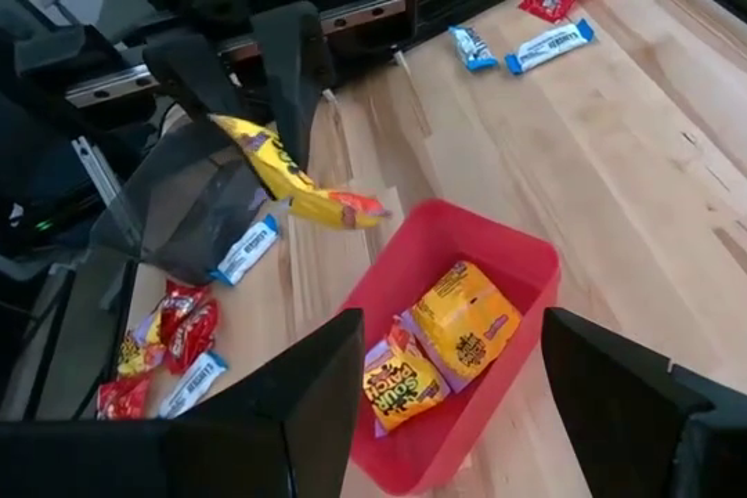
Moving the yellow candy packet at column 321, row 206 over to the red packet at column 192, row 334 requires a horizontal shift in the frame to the left.
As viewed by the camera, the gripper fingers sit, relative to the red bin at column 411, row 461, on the right.
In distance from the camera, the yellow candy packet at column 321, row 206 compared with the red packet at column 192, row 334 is closer.
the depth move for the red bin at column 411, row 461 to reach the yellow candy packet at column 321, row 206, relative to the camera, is closer
